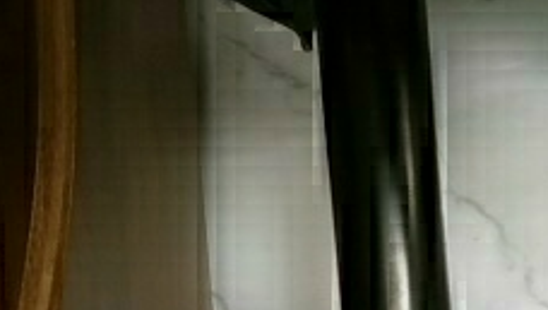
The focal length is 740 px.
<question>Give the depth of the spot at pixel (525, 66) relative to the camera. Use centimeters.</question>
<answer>I'd say 21.4 cm.</answer>
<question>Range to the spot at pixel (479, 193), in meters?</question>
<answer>Depth: 0.215 m.</answer>
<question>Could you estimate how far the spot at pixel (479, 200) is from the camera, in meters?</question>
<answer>About 0.215 m.</answer>
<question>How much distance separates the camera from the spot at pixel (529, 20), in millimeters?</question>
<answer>Looks like 214 mm.</answer>
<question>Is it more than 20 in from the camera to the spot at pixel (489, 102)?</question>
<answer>no</answer>
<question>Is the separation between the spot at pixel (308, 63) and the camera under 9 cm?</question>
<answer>no</answer>
